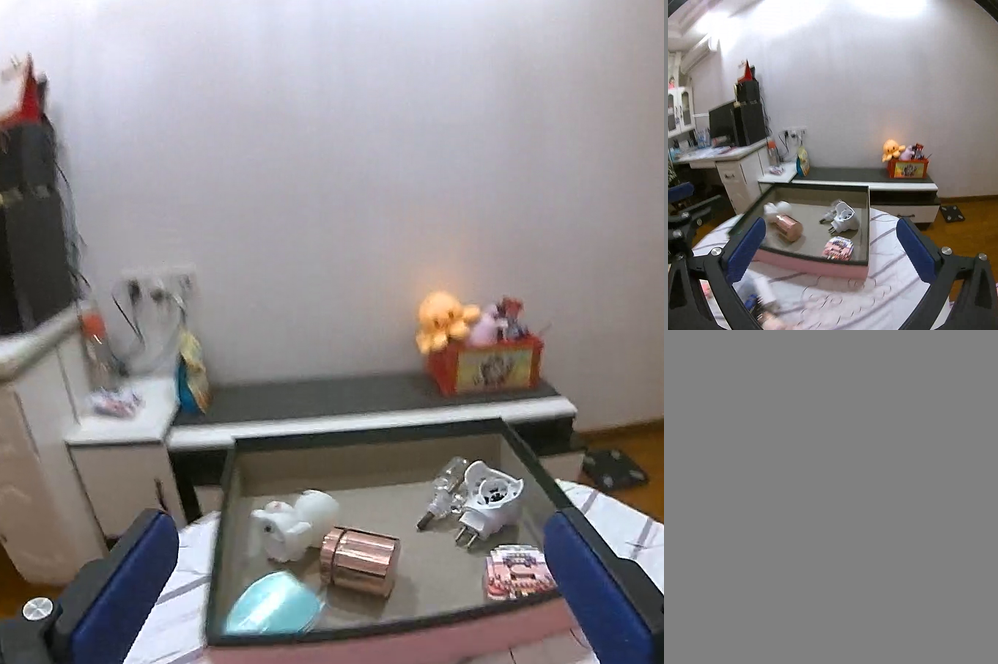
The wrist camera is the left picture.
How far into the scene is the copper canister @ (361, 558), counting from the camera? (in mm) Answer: 281 mm
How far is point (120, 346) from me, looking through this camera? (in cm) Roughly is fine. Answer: 134 cm
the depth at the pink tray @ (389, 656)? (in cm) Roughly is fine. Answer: 22 cm
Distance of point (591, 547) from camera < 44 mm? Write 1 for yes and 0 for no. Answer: 0
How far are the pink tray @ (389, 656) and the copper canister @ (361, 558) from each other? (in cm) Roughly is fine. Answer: 7 cm
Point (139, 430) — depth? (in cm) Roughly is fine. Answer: 108 cm
